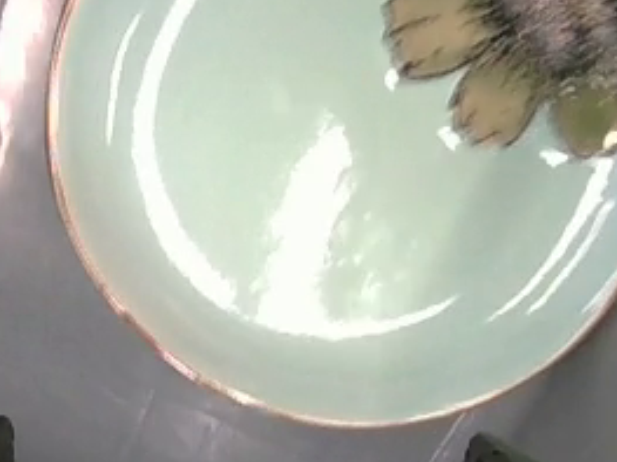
Could you work out the distance between point (531,94) and point (399,268)?
[A] 152 mm
[B] 72 mm
[C] 34 mm
[D] 16 mm
B

Measure the straight-line distance from point (292,299) to point (78,416).
[A] 178 mm
[B] 70 mm
[C] 43 mm
[D] 111 mm
D

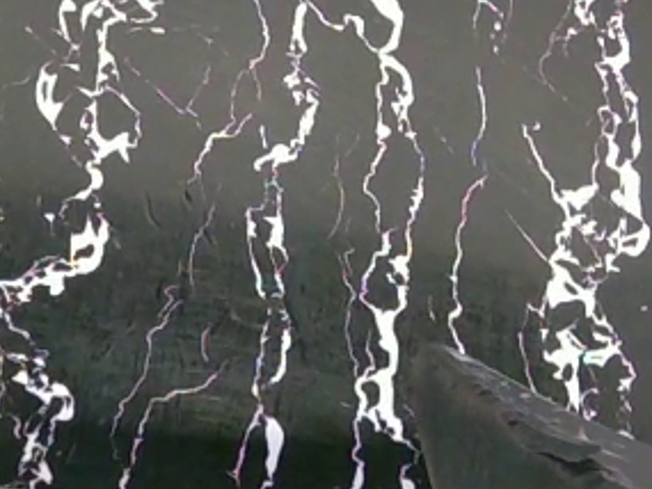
Could you work out the distance between point (586,37) and point (53,85)?
[A] 145 mm
[B] 293 mm
[C] 593 mm
B

Measure the straight-line distance from point (559,5) to point (632,145).
[A] 137 mm
[B] 86 mm
[C] 347 mm
[D] 218 mm
B

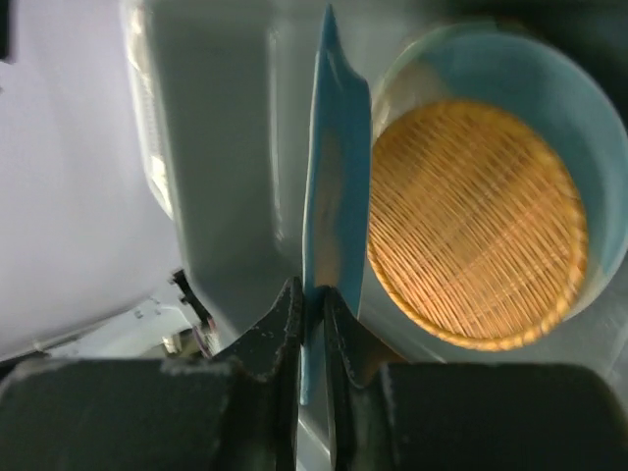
Could you work out the distance between point (211,220) and point (148,232)?
[A] 152 mm
[B] 379 mm
[C] 240 mm
[D] 598 mm
B

Measure the straight-line distance from point (385,298) to point (476,188).
[A] 130 mm
[B] 226 mm
B

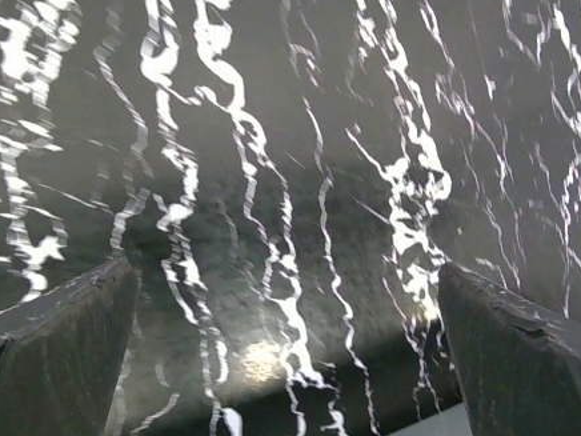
Could you work out the distance between point (353,206) and point (13,30)?
[A] 541 mm
[B] 2483 mm
[C] 253 mm
[D] 1159 mm
C

Measure the straight-line distance from point (373,91) to point (553,170).
[A] 55 mm
[B] 169 mm
[C] 97 mm
B

